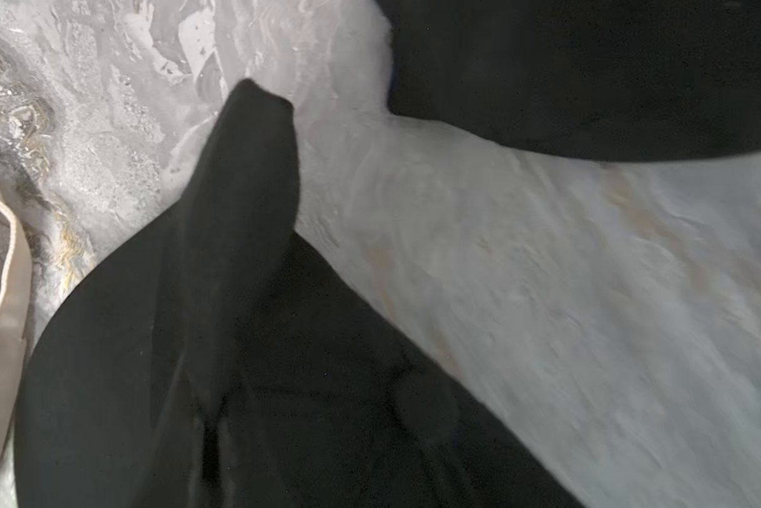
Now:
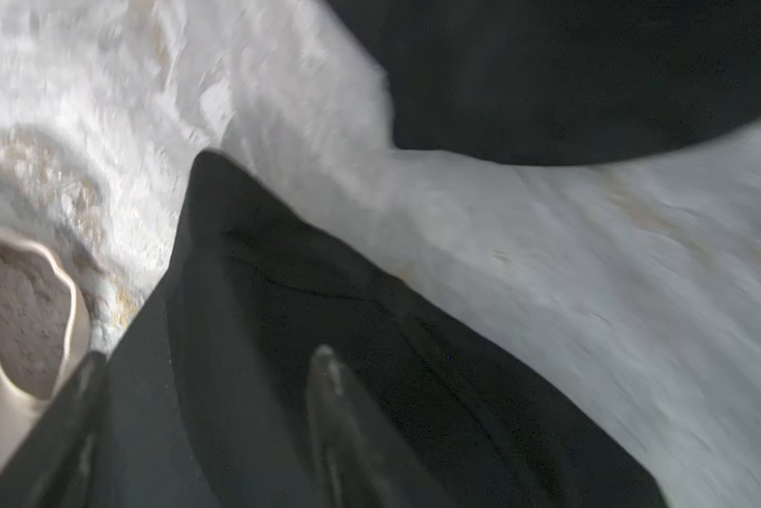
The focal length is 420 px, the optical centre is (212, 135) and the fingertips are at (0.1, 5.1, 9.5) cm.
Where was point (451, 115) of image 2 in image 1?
[459, 84]
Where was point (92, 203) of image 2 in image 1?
[42, 129]
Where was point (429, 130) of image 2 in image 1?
[430, 98]
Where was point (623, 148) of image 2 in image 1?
[650, 148]
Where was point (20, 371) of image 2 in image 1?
out of view
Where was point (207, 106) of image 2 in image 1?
[185, 37]
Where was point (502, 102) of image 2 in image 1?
[528, 77]
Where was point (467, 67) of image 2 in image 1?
[496, 29]
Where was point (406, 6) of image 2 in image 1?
out of view
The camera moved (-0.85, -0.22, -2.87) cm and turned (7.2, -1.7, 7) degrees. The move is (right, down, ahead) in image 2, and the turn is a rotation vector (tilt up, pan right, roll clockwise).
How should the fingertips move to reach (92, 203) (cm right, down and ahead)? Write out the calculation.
In image 1: (42, 129)
Lens distortion: small
Without the rotation = (42, 129) rotated by (-7.2, 1.7, -7) degrees = (59, 202)
Shift in x = 59 - 92 = -33 px
Pixels from centre = 59 - 212 = -153 px
Depth = (focal length × move right - pixels from centre × move ahead) / shift = (420 × (-0.85) - (-153) × (-2.87)) / (-33) = (-357 - 439.11) / (-33) = -796.11 / (-33) = 24.1 cm
Right of the camera ≈ -6.9 cm
Down from the camera ≈ 3.6 cm
From the fingertips = (right, down, depth) - fingertips = (-6.9, 3.6, 24.1) - (0.1, 5.1, 9.5) = (-7.0, -1.5, 14.6) cm
Between the fingers? no
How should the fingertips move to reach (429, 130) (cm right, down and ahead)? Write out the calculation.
In image 1: (430, 98)
Lens distortion: small, but non-square pixels can throw off triangulation
Estimated depth ≈ 21.3 cm
Right of the camera = (x - centre x) × depth / focal length = (429 - 212) × 21.3 / 420 = 11.0 cm
Down from the camera = (y - centre y) × depth / focal length = (130 - 135) × 21.3 / 420 = -0.3 cm
From the fingertips = (right, down, depth) - fingertips = (11.0, -0.3, 21.3) - (0.1, 5.1, 9.5) = (10.9, -5.4, 11.8) cm
Between the fingers? no
